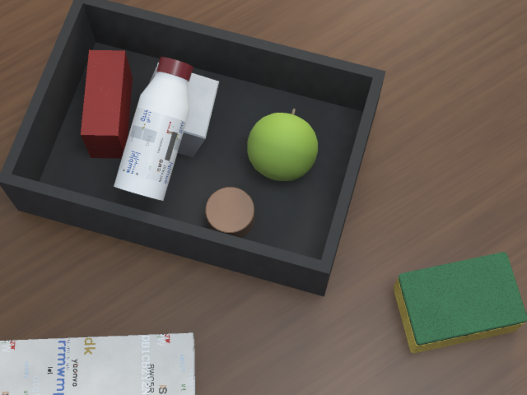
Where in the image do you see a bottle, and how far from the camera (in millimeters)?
(156, 132), 808 millimeters

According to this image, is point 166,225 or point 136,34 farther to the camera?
point 136,34

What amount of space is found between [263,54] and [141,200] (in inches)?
7.04

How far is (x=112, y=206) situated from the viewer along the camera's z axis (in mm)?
821

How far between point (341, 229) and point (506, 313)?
0.16 metres

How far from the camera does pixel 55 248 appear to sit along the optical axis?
2.908ft

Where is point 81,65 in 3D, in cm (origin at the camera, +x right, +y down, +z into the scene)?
(-18.0, -13.0, 93.6)

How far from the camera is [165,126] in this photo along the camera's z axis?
0.81m

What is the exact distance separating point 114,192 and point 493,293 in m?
0.36

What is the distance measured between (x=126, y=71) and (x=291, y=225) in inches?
8.45

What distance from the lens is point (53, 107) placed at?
0.89 m

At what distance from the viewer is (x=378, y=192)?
2.969 ft

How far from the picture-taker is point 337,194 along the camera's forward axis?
901 mm

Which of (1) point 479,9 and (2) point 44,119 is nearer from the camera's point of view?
(2) point 44,119

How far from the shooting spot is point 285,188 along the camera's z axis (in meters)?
0.90

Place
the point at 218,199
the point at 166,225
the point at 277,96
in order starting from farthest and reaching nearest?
the point at 277,96 → the point at 218,199 → the point at 166,225

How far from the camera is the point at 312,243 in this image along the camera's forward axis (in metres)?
0.88

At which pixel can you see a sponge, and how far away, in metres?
[459, 302], 0.825 metres

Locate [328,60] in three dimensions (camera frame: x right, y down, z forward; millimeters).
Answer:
(60, -126, 871)
